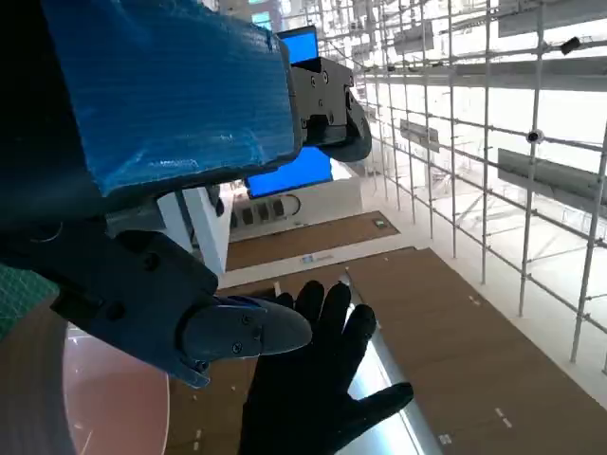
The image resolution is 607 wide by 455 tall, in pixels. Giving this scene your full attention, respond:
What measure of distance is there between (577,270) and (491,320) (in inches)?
30.24

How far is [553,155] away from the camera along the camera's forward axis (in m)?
2.76

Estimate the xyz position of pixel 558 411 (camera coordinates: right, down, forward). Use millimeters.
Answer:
(1416, 1007, 2037)

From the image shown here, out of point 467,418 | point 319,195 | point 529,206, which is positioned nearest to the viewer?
point 467,418

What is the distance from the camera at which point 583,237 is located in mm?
2695

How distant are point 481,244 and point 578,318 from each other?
1.09 m

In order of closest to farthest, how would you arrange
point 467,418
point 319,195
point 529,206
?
1. point 467,418
2. point 529,206
3. point 319,195

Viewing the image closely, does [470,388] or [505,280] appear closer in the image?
[470,388]

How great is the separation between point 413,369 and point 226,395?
4.008ft

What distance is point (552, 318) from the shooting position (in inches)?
108.83

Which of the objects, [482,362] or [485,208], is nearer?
[482,362]

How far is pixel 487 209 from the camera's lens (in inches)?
141.91

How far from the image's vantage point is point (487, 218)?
11.851ft

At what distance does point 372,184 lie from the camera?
523.3cm

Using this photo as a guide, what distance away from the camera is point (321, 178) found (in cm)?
147.0

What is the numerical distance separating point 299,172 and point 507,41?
2449 millimetres

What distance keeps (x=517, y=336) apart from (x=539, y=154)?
142.4cm

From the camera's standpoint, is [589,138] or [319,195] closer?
[589,138]

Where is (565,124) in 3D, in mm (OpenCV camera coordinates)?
(1861, -744, 2599)

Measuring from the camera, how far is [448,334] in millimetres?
2660

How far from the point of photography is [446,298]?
119.18 inches

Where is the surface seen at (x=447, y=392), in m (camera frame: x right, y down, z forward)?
(0.874, 0.983, 2.226)

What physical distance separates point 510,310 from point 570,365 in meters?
0.60
